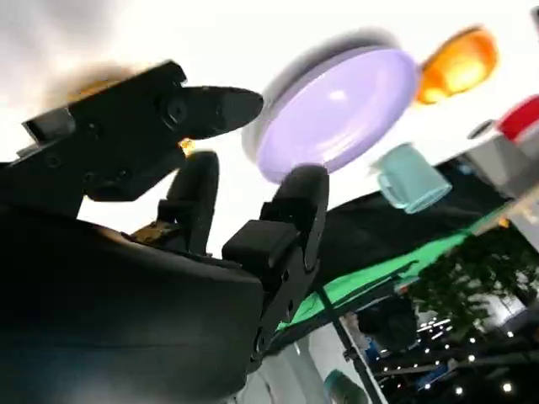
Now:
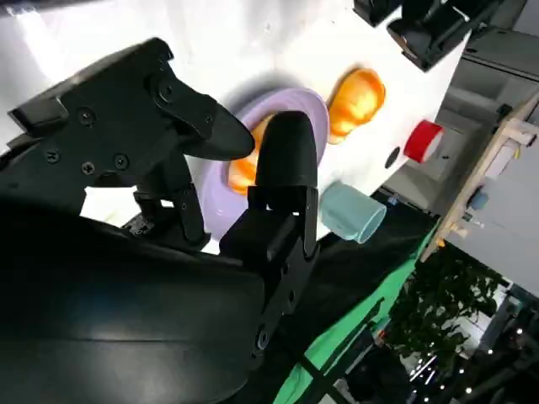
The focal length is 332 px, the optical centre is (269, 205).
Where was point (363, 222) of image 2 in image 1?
[418, 195]
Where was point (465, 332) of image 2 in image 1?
[491, 309]
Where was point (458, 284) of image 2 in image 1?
[504, 265]
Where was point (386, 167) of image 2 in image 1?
[469, 137]
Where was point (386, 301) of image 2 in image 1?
[420, 263]
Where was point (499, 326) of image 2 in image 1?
[530, 315]
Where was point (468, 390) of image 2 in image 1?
[471, 357]
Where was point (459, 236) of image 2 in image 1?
[527, 220]
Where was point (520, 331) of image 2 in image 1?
out of view
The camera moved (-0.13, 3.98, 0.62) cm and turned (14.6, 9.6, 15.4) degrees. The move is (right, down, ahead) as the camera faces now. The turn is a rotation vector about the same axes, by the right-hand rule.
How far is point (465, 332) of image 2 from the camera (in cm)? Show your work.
Same point in image 1: (491, 309)
Lens distortion: small
With the camera's turn undone = (491, 309) rotated by (-14.6, -9.6, -15.4) degrees = (464, 336)
Shift in y = 336 - 332 = 4 px, too small to triangulate
Depth by eye ≈ 391.4 cm
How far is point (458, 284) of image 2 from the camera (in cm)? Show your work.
Same point in image 1: (504, 265)
Lens distortion: small
With the camera's turn undone = (504, 265) rotated by (-14.6, -9.6, -15.4) degrees = (457, 290)
Shift in y = 290 - 284 = 6 px, too small to triangulate
Depth by eye ≈ 374.2 cm
